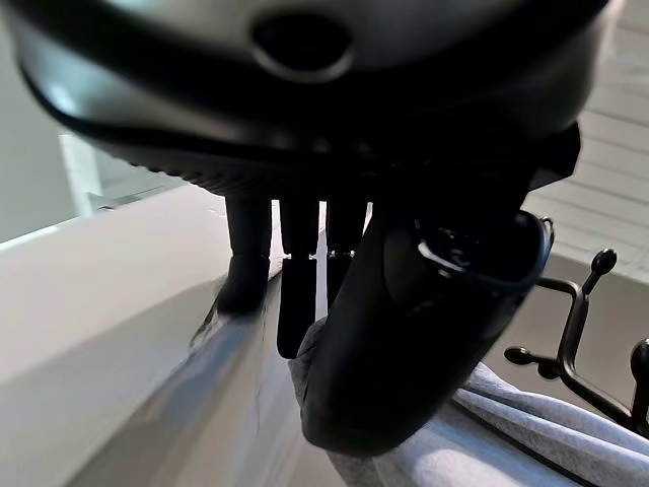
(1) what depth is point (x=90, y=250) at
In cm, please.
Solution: I'd say 14.5 cm.
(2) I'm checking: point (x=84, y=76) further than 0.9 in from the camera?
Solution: yep
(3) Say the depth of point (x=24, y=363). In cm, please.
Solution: Maybe 10.0 cm.
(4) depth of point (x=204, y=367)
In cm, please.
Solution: 11.0 cm.
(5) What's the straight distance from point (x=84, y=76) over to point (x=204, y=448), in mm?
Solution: About 131 mm apart.
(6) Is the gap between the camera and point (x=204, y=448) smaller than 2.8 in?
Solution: nope
